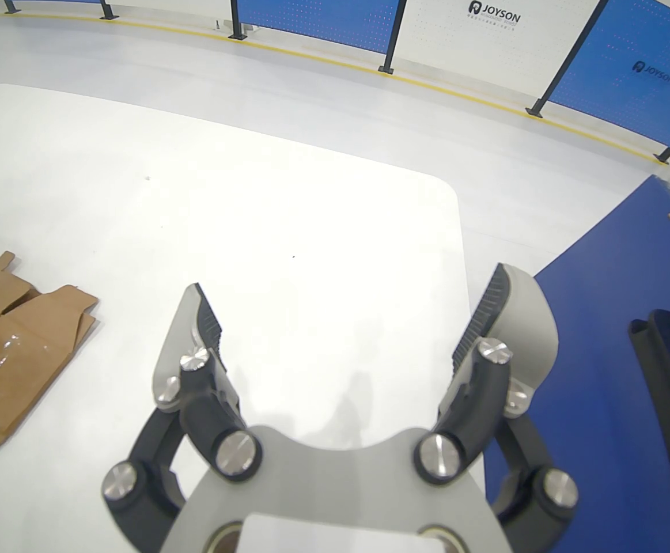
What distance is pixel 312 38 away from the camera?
2478 millimetres

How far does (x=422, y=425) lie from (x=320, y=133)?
1.874m

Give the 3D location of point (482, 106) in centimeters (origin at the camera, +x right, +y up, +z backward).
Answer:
(142.0, 161.3, -249.8)

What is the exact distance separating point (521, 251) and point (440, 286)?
1.409 m

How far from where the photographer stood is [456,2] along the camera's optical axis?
201.2 centimetres

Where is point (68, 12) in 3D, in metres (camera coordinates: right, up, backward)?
(-2.827, 2.784, -2.388)

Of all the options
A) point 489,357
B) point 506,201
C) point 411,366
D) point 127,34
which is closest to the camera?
point 489,357

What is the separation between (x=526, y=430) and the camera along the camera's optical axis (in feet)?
0.251

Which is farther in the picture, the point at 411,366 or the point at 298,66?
the point at 298,66

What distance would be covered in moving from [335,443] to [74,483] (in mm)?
211

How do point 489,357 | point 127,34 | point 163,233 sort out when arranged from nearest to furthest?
point 489,357, point 163,233, point 127,34

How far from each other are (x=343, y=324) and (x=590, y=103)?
3476 mm

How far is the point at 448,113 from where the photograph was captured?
2.290 meters

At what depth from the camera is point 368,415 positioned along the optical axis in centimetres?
26.1

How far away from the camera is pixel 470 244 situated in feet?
4.672

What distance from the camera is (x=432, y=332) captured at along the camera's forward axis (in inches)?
12.59

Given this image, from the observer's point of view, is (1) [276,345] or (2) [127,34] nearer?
(1) [276,345]

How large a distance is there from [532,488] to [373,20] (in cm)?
320.3

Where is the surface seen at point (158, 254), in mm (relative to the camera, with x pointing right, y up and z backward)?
(-208, 26, -320)

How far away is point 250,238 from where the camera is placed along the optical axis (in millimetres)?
355

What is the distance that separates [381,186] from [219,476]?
459mm

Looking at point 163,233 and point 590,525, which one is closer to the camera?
point 590,525

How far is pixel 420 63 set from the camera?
2463 millimetres
